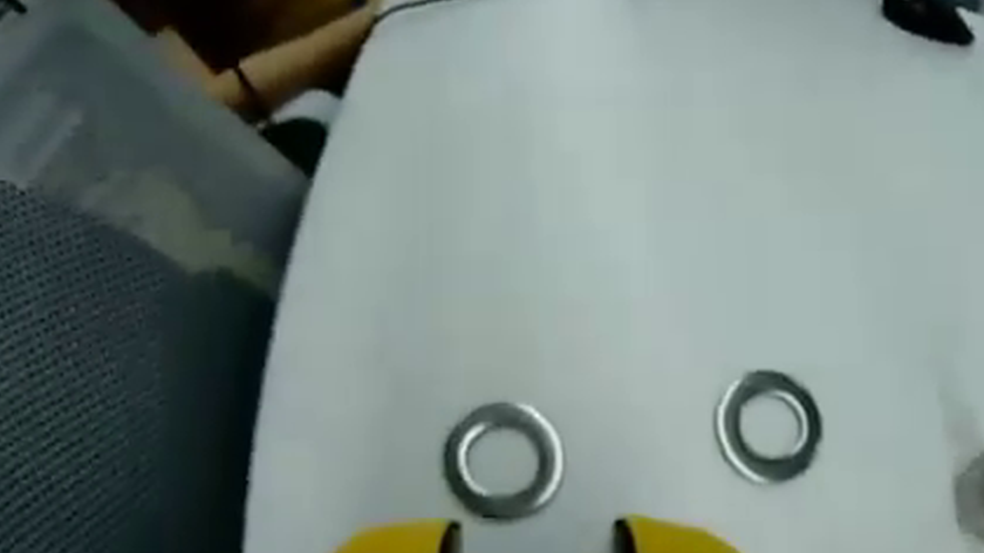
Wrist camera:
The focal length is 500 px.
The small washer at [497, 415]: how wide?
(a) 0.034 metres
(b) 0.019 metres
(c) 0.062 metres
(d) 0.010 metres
(a)
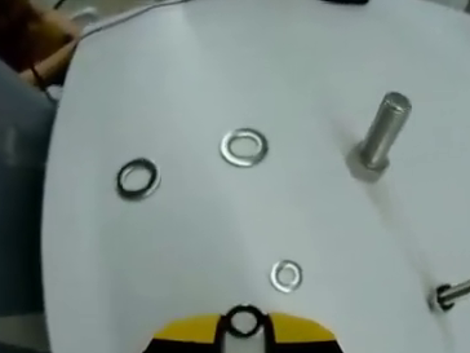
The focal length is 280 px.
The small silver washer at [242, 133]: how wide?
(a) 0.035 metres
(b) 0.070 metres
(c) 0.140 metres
(a)
